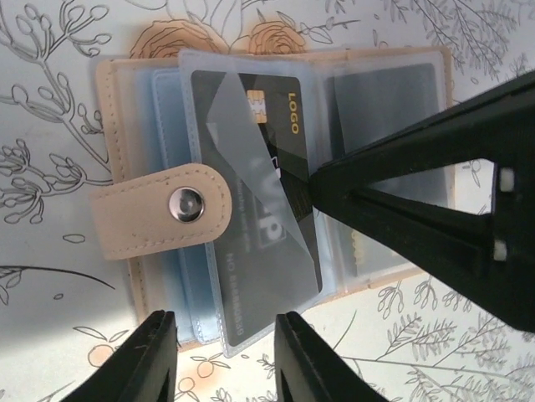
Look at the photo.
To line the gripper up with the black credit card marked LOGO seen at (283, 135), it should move two centimetres to the right and four centimetres up.
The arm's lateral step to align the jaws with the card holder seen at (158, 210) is two centimetres to the left.
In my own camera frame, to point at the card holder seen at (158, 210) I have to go up.
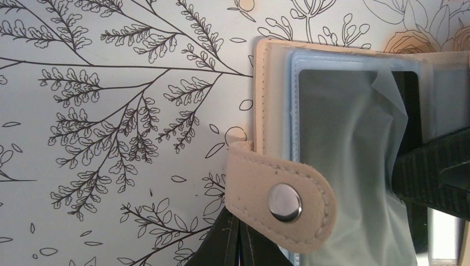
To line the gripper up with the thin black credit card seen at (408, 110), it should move eight centimetres to the right and three centimetres up.
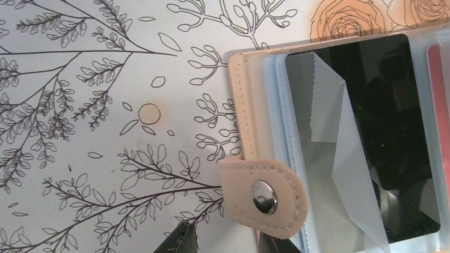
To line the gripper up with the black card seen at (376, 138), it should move six centimetres to the right and three centimetres up.
